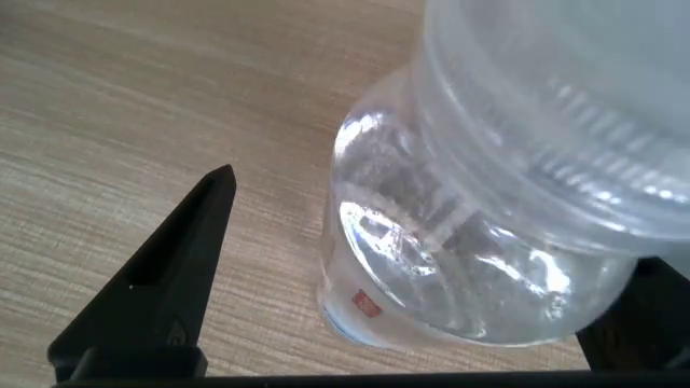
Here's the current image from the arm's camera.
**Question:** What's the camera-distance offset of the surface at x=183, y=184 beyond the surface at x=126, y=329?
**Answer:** Just about 15 cm.

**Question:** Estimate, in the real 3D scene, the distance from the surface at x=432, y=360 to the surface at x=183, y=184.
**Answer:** About 18 cm, straight-line.

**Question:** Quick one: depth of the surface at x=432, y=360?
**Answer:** Close to 20 cm.

